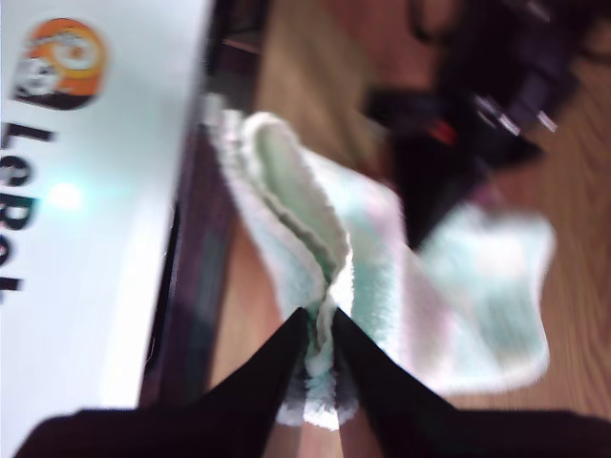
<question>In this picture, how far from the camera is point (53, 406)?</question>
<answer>~18.6 centimeters.</answer>
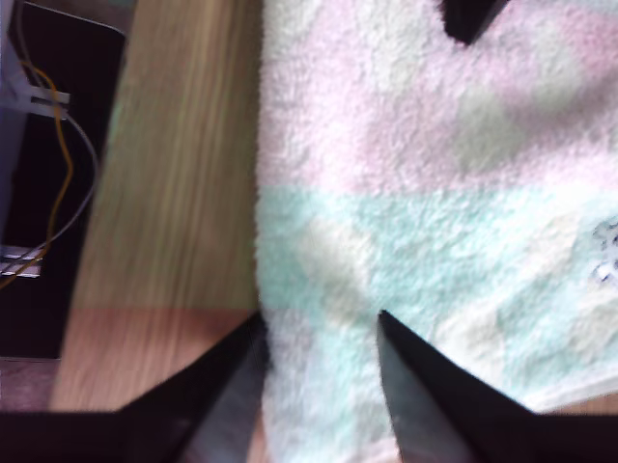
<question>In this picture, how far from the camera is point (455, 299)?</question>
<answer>~14.1 centimeters.</answer>
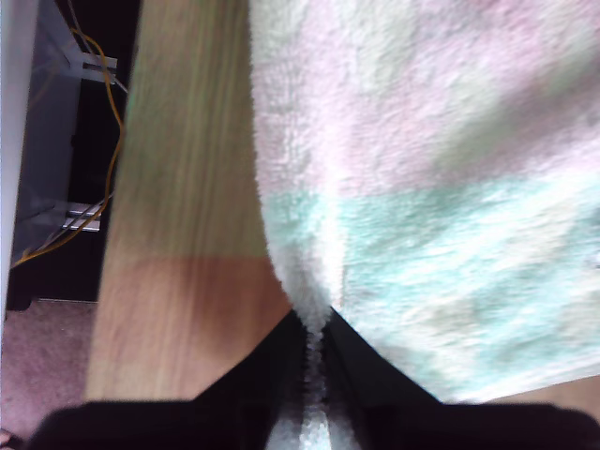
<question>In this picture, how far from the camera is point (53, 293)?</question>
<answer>~73.8 centimeters.</answer>
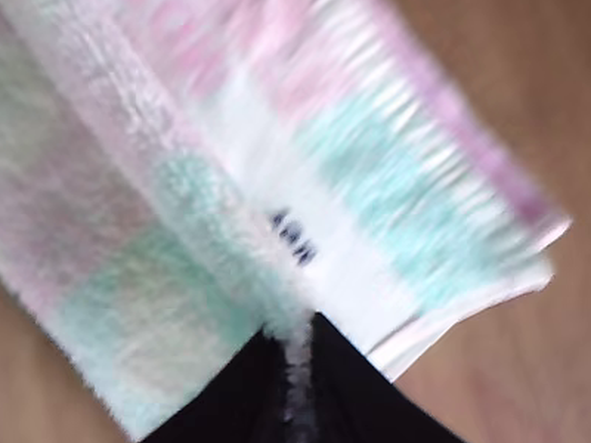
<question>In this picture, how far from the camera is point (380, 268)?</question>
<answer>~20.6 centimeters.</answer>
